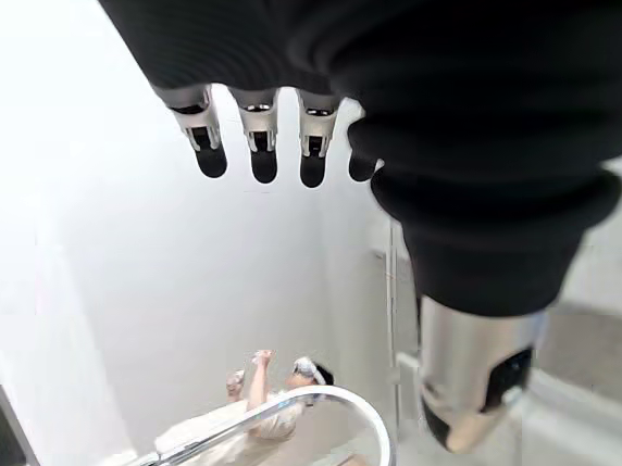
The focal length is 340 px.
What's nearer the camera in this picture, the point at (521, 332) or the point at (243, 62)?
That would be the point at (521, 332).
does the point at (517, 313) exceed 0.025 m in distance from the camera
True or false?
true
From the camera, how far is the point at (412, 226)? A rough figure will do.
Approximately 0.05 m.
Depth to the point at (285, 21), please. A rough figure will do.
0.05 m from the camera.
